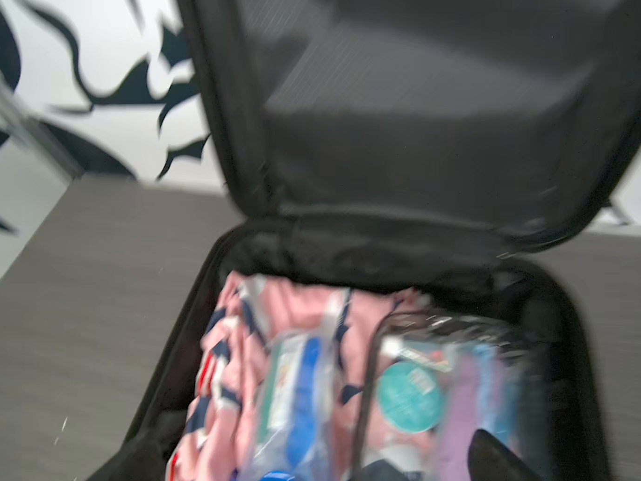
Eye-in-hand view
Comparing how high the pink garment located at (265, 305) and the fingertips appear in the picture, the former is higher.
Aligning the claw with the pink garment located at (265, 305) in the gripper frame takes 5.5 centimetres left and 10.3 centimetres down.
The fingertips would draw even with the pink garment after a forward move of 22.3 centimetres.
